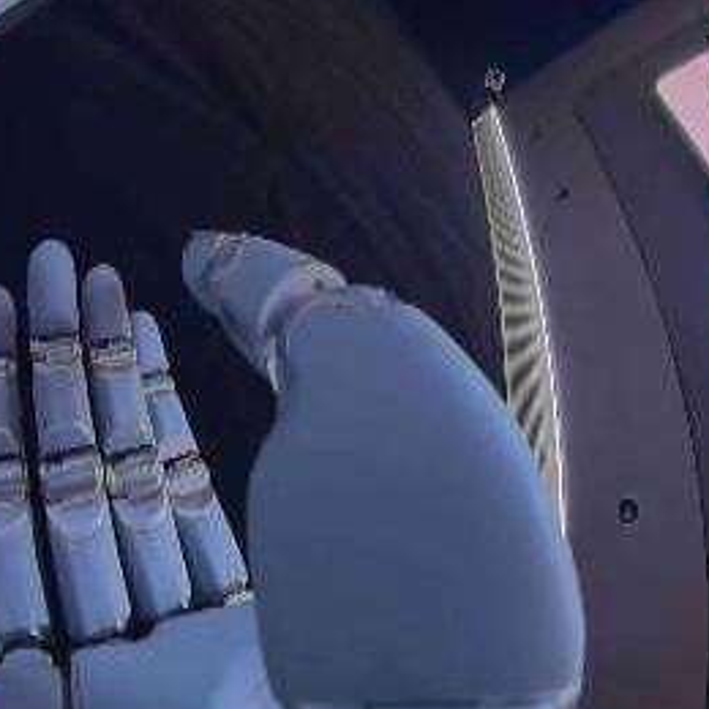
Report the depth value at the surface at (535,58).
Approx. 2586 millimeters
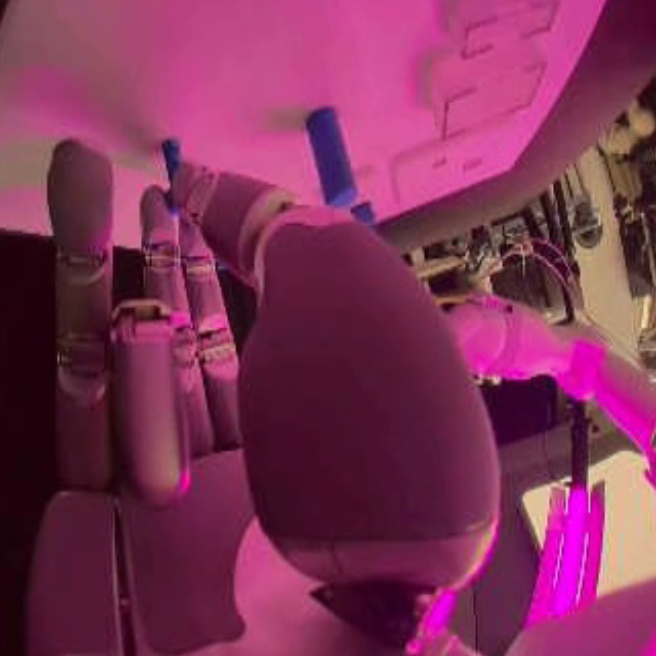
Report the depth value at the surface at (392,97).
Approx. 139 millimeters
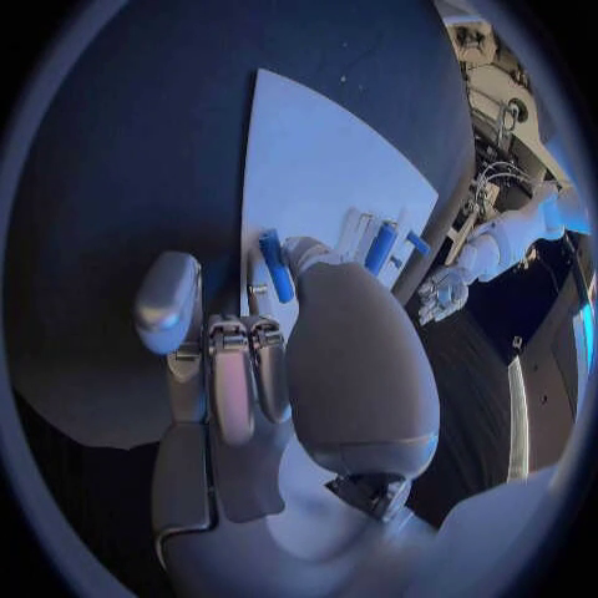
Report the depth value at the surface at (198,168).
Approx. 80 millimeters
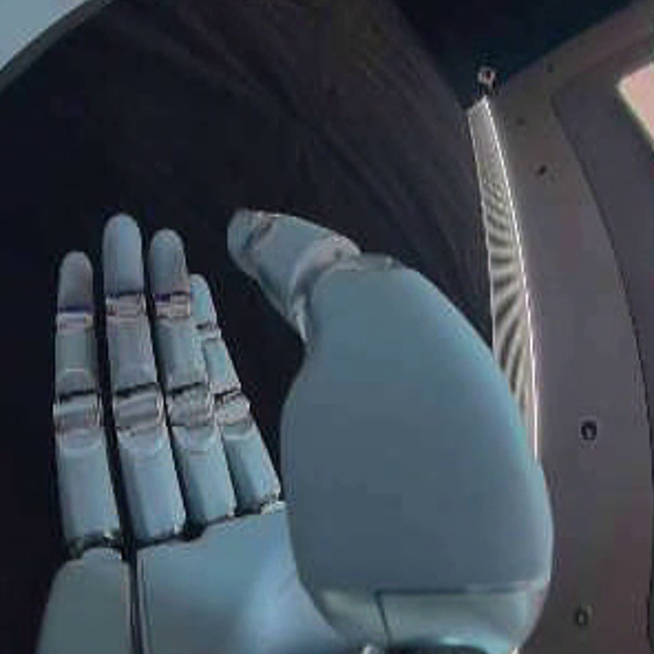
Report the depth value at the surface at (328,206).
Approx. 908 millimeters
